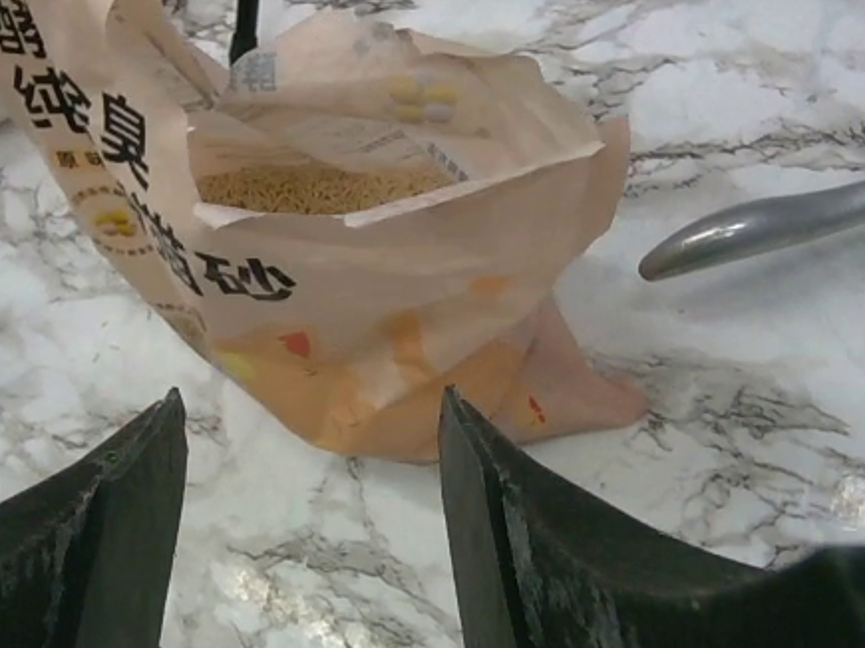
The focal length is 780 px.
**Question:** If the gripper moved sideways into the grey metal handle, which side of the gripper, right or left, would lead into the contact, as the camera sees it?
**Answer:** right

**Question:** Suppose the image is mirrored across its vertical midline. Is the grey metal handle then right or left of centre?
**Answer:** left

